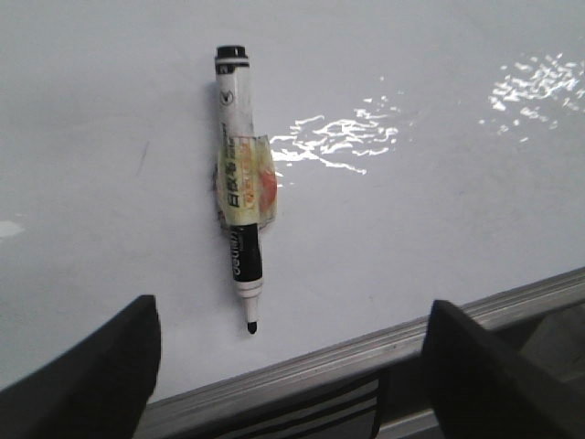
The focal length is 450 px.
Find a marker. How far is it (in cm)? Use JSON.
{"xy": [232, 64], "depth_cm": 19.1}
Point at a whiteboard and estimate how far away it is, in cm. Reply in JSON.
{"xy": [423, 123], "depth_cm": 24.0}
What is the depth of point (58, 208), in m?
0.215
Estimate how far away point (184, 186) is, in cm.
22.3
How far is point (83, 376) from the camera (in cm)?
7.6
